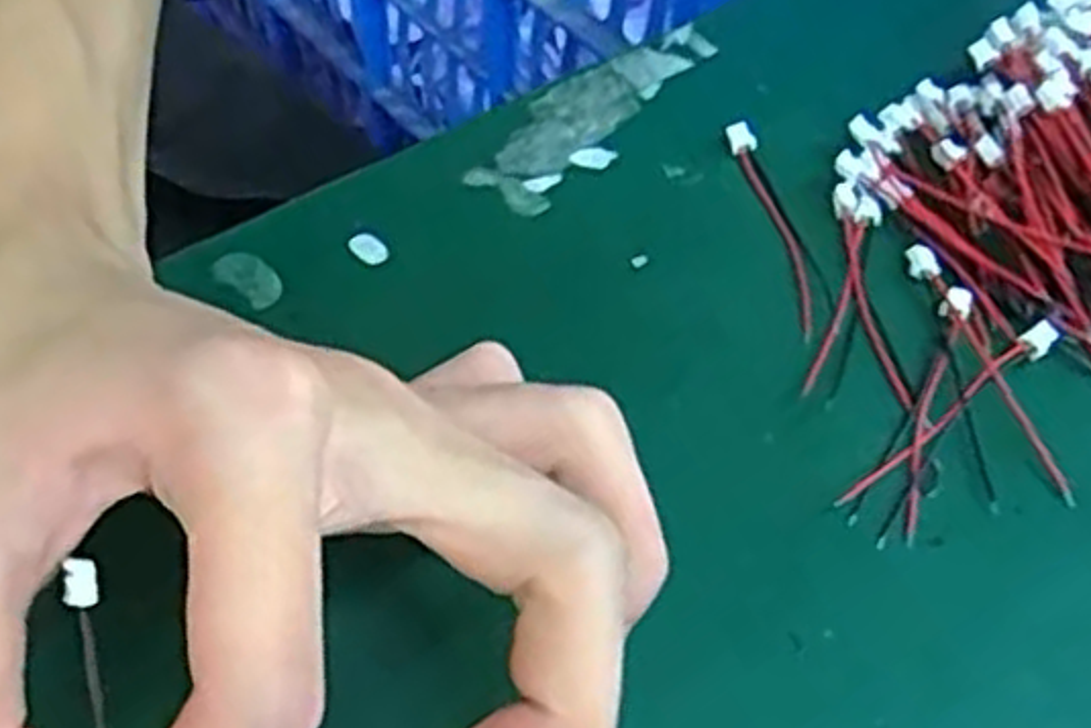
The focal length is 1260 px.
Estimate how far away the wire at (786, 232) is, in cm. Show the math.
Endpoints: (734, 120), (815, 324)
True size: about 5.3 cm
Size in pixels = sqrt((815 - 734)^2 + (324 - 120)^2) = 219 px
Depth = focal length * true size / size in pixels = 1260 * 5.3 / 219 = 30.5 cm
